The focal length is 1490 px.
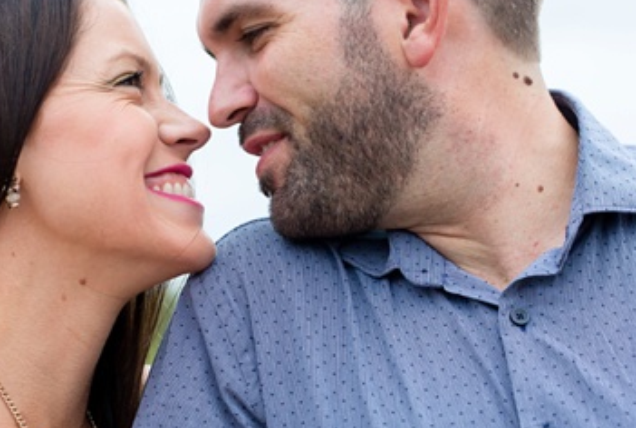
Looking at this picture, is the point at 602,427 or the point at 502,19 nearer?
the point at 602,427

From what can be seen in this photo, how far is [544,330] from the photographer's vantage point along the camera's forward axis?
7.97 feet

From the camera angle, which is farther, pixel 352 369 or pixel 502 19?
pixel 502 19

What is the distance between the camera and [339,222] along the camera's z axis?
2632mm

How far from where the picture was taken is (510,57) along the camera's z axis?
9.49ft

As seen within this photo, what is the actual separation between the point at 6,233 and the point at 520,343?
91 cm

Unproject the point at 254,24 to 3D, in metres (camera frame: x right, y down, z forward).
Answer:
(-0.12, -0.35, 2.78)

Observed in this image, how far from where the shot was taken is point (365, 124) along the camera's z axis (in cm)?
273

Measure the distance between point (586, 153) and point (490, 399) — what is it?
1.78 feet

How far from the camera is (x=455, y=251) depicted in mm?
2656

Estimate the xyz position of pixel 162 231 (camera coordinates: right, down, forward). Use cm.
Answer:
(-27, 3, 258)

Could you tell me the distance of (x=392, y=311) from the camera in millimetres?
2508

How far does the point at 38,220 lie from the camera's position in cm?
258

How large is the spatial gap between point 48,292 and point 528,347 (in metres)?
0.84

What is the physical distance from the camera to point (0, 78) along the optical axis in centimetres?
250

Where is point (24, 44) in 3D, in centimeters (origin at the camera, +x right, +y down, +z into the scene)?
(-50, -29, 251)

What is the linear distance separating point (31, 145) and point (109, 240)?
209 millimetres

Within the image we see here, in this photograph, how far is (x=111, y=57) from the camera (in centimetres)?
259

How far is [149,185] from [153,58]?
25cm

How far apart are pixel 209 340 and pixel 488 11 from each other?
2.89ft
